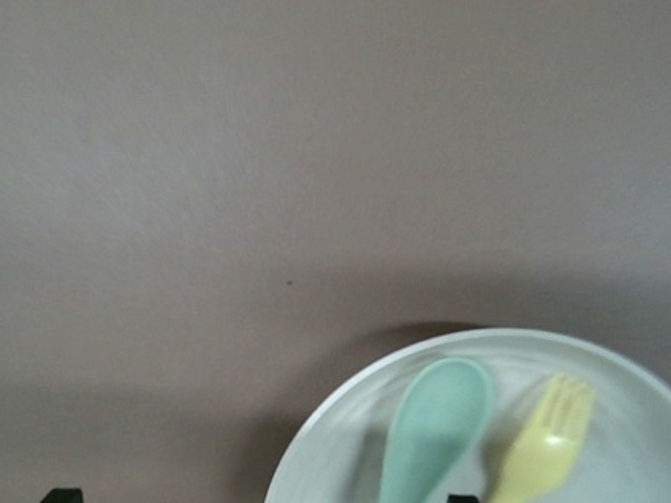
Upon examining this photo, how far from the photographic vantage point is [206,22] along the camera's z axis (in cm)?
26.4

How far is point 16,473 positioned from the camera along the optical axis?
0.856 feet

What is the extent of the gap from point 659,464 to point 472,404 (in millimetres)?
91

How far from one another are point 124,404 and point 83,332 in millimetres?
36

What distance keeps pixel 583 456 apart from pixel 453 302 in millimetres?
90

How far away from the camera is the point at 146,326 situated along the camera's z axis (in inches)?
10.37

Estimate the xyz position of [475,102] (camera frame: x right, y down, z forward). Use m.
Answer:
(0.059, -0.063, 0.269)

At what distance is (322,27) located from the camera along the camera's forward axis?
26.6 centimetres

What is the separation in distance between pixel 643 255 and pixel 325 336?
143 millimetres

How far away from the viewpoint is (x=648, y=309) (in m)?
0.273

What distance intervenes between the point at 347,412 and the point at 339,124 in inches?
4.88

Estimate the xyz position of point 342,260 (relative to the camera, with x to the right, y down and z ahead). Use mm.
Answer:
(3, 4, 267)

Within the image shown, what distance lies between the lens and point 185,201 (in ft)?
0.865

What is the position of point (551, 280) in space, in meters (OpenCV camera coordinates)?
(0.094, 0.013, 0.272)

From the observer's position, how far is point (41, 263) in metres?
0.261

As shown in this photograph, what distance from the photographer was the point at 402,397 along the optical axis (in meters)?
0.255

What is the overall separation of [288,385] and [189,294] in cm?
5.9

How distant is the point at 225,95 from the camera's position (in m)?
0.264
